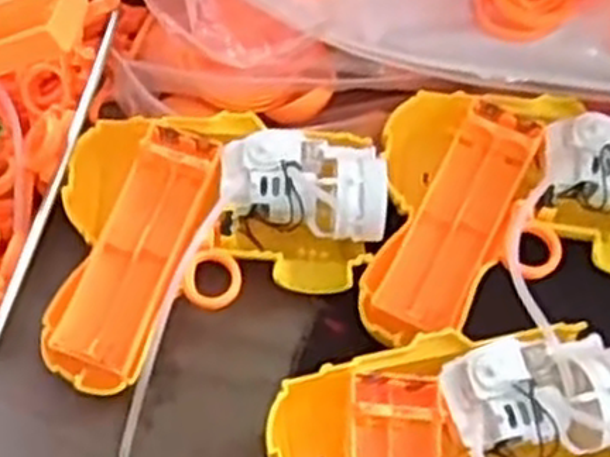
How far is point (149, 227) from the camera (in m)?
0.394
